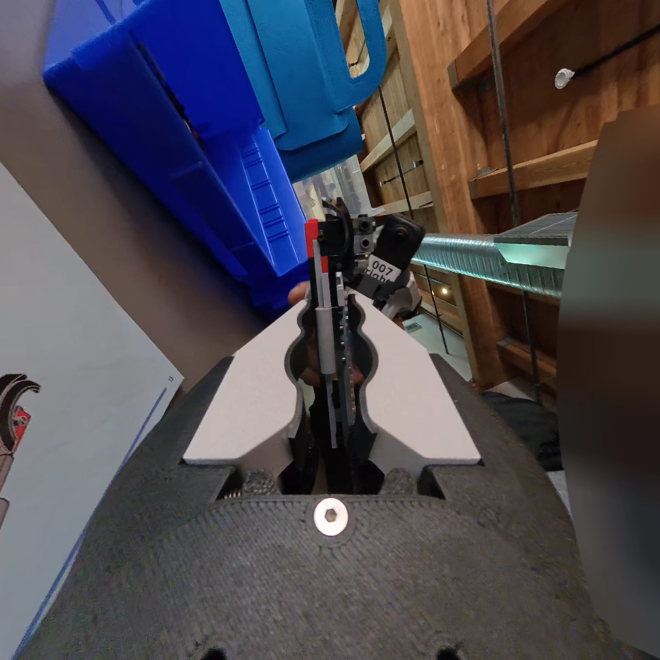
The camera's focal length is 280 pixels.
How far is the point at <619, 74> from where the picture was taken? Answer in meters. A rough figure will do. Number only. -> 2.0
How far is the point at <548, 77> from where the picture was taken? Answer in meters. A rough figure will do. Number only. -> 2.4
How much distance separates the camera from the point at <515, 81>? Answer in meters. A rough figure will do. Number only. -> 2.7
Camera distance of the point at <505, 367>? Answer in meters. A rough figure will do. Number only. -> 4.6
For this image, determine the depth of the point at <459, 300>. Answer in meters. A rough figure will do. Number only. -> 4.2
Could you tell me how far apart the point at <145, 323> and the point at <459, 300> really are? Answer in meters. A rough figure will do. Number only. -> 4.6
